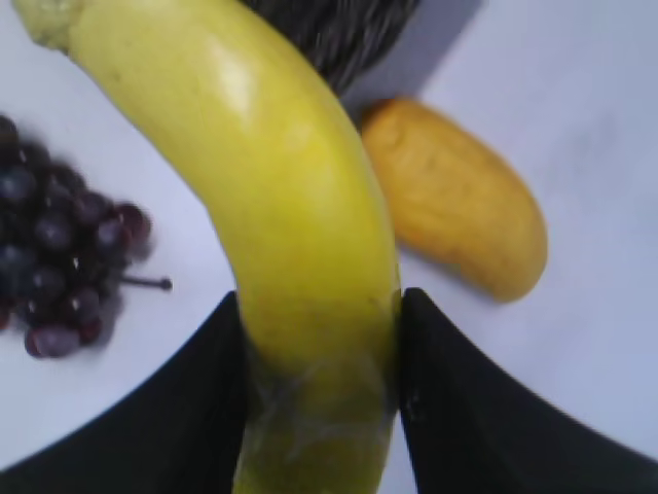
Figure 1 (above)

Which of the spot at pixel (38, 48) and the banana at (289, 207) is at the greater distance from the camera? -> My answer is the spot at pixel (38, 48).
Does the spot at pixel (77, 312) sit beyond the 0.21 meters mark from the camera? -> yes
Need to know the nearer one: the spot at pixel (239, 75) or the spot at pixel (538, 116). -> It's the spot at pixel (239, 75).
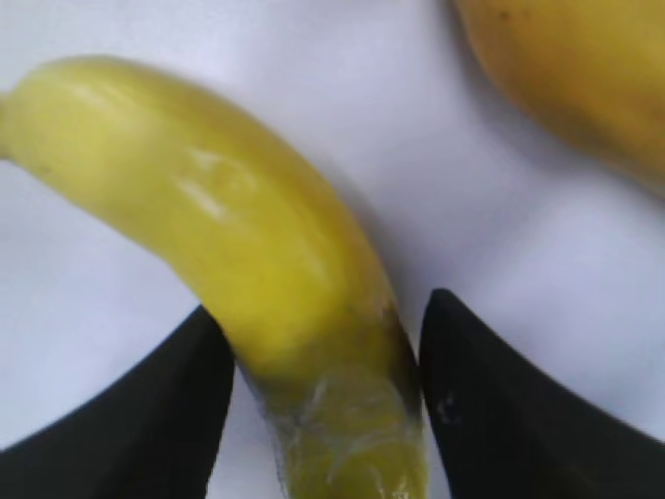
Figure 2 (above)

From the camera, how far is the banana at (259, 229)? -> 0.095 meters from the camera.
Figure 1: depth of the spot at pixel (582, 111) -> About 0.296 meters from the camera.
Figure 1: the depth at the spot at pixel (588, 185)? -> Close to 0.294 meters.
